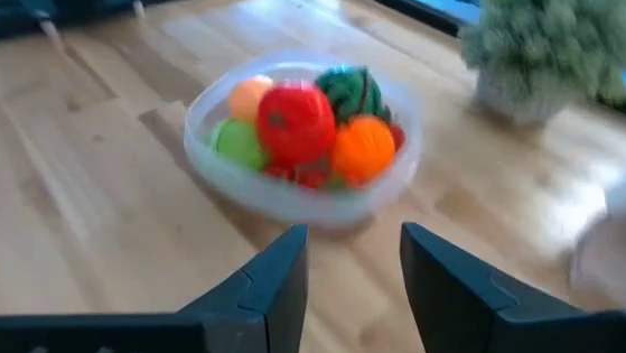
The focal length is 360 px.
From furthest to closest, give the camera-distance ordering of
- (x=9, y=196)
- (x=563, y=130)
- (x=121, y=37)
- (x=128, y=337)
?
(x=121, y=37) → (x=563, y=130) → (x=9, y=196) → (x=128, y=337)

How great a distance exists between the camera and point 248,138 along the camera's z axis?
0.883ft

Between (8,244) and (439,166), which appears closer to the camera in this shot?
(8,244)

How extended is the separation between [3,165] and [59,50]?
0.612 feet

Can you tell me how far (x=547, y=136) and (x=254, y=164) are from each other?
0.30 m

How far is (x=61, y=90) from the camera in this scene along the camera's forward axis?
0.37 meters

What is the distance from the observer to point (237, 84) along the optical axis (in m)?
0.30

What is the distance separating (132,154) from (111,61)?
0.17 meters

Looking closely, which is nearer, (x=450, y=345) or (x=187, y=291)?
(x=450, y=345)

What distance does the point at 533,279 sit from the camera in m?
0.25

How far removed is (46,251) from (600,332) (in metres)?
0.29

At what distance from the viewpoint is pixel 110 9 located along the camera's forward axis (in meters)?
0.47

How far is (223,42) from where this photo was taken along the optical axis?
459 mm

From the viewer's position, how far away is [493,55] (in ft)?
1.03

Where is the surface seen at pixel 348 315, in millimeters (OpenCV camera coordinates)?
(23, 87, 226)

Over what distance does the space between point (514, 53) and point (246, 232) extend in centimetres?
26.3

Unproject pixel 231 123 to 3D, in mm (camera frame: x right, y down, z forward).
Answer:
(-62, -40, 280)

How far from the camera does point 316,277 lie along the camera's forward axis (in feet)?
0.80

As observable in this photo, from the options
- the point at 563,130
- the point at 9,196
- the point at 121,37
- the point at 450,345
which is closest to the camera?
the point at 450,345

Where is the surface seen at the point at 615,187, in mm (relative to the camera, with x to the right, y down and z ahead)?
(273, 10, 315)

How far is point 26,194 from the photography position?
27.9 cm

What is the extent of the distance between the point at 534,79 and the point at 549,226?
12.2 centimetres

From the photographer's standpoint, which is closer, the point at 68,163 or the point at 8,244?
the point at 8,244
